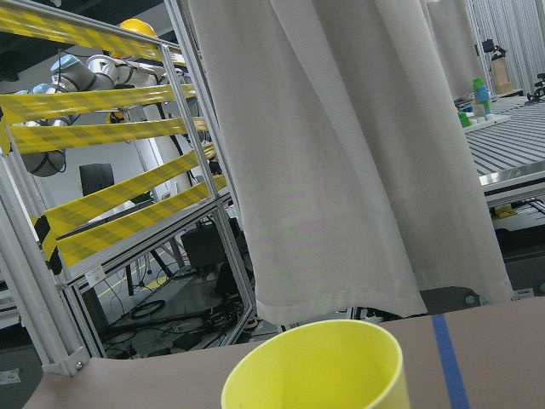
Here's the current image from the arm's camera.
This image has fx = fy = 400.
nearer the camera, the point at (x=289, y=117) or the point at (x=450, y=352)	point at (x=450, y=352)
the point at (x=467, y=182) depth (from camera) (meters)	0.755
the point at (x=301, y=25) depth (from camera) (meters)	0.803
